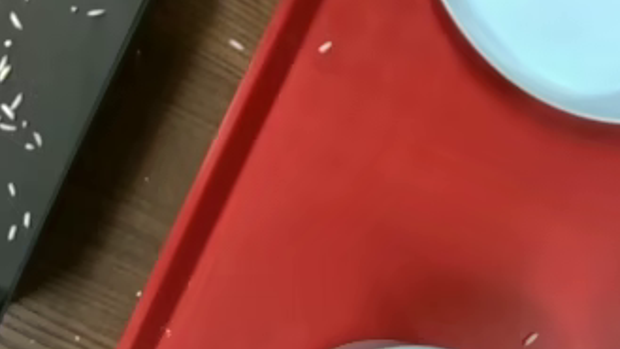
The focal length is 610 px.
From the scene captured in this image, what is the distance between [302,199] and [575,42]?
130mm

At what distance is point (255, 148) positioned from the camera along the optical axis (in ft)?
0.817

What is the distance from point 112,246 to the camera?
243 mm

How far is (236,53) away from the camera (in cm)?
24.8

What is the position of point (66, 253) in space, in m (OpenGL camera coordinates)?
(-0.099, -0.032, -0.241)

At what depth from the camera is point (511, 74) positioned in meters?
0.252

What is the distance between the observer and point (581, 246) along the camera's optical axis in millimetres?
271

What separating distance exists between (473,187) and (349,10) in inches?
3.51

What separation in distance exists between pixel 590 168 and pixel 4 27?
24.5 cm

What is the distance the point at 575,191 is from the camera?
269 millimetres

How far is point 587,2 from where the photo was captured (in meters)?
0.264

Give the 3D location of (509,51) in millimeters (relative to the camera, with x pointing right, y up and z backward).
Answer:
(80, 49, -258)

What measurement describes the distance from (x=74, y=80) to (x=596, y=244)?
229 mm

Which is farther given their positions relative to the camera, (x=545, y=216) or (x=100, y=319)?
(x=545, y=216)

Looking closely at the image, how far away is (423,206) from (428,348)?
0.192 ft

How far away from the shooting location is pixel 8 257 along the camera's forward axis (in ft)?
0.774

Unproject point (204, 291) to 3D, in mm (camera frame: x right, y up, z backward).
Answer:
(-44, -48, -248)

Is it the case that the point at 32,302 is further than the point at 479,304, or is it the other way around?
the point at 479,304

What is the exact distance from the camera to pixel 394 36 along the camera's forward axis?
0.837ft

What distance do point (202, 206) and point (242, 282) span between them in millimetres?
37
